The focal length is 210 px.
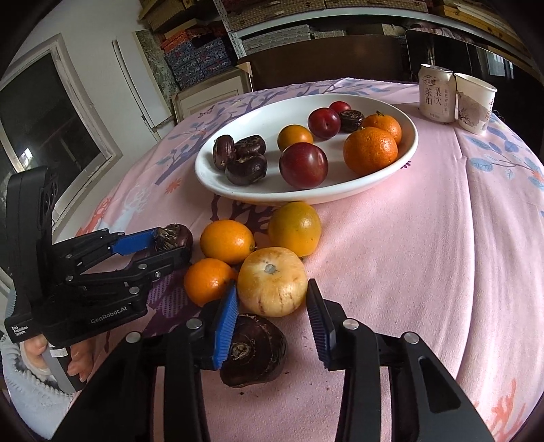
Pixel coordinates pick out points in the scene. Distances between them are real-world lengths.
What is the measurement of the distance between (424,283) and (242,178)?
176 millimetres

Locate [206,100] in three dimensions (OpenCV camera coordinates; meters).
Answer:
(-0.432, -0.850, 1.113)

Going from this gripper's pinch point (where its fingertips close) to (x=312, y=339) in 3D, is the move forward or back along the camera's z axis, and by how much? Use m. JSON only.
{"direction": "back", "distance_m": 0.019}

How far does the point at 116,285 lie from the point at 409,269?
0.640 feet

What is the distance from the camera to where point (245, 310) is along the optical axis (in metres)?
0.121

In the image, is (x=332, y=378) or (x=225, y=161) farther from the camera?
(x=225, y=161)

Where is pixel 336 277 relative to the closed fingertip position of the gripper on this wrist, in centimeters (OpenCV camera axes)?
(4.0, -0.6, 0.2)

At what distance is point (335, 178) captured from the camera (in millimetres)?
181

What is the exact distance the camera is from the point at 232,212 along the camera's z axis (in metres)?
0.203

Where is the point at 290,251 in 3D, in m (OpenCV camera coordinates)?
(0.010, 0.012, 0.125)

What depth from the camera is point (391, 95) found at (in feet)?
0.991

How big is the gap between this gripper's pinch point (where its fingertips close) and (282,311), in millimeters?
25

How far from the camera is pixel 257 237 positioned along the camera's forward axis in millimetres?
173

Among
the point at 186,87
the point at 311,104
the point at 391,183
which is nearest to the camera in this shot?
the point at 391,183

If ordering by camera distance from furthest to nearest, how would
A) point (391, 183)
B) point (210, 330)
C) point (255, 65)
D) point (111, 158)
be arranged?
point (111, 158) → point (255, 65) → point (391, 183) → point (210, 330)

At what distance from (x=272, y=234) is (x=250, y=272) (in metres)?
0.034

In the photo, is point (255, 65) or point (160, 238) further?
point (255, 65)

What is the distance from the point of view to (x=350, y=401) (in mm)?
41

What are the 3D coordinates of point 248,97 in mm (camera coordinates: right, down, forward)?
(-69, -370, 489)

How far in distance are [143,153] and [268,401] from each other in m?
1.528

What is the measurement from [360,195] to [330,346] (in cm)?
13.4

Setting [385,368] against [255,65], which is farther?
[255,65]

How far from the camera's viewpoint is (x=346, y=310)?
0.378ft

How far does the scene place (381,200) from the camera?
0.518ft

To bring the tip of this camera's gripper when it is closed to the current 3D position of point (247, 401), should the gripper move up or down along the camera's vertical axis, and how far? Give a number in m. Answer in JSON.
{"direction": "down", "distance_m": 0.063}

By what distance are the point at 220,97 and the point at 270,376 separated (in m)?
1.378

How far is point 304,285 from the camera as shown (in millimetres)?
110
